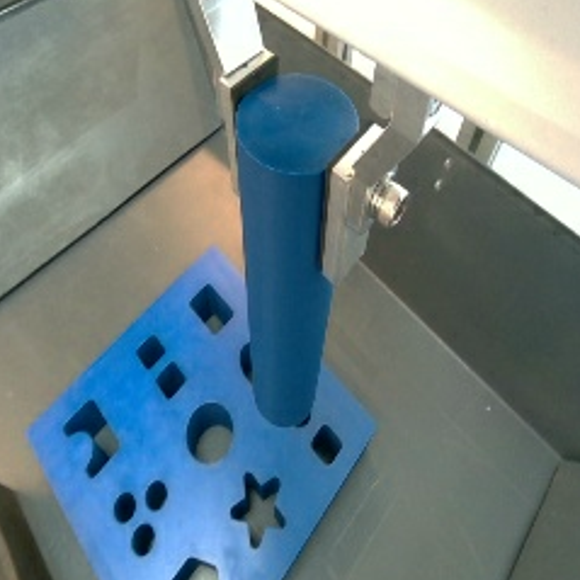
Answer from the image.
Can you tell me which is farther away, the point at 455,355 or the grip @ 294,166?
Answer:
point at 455,355
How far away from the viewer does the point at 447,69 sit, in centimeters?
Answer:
7.5
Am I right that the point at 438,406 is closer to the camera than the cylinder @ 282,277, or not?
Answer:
no
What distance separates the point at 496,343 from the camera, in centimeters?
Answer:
38.8
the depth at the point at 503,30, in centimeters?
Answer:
6.7
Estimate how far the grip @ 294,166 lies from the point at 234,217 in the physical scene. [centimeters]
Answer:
40.6
